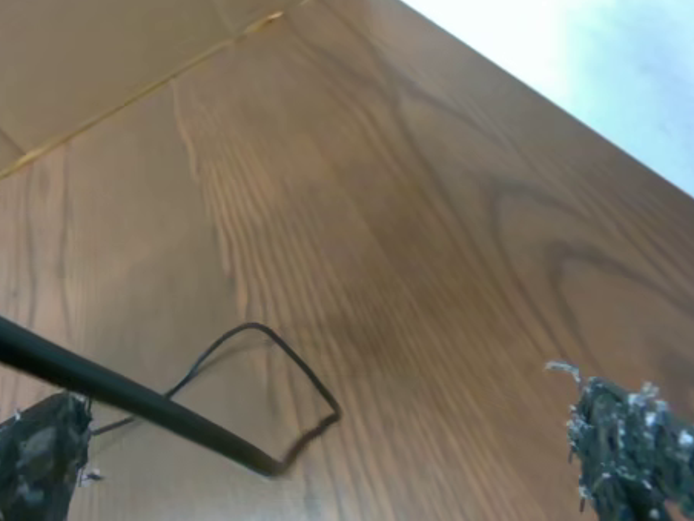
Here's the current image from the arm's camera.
<question>What's the depth of point <469, 11> in this frame in cm?</question>
<answer>around 53.7 centimetres</answer>
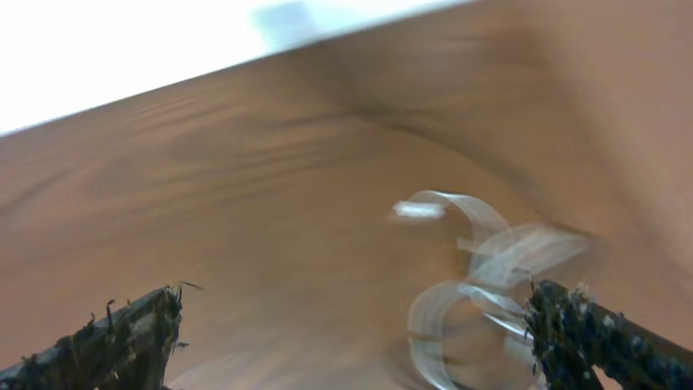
<question>What's the depth of point <659, 307> in this frame in cm?</question>
<answer>around 37.1 centimetres</answer>
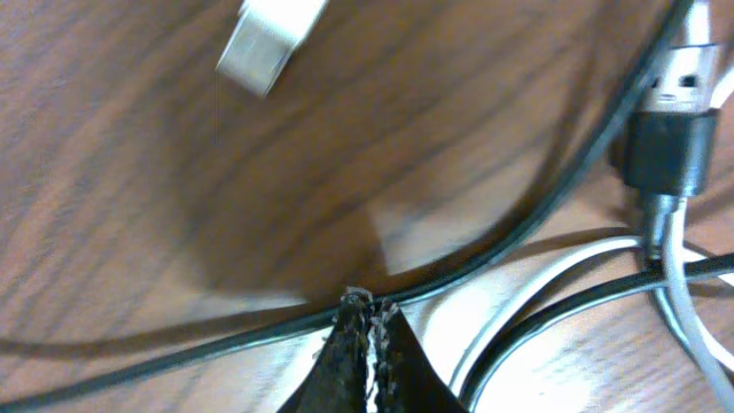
<question>What's the depth of point <699, 278> in this frame in cm?</question>
<answer>around 9.5 centimetres</answer>
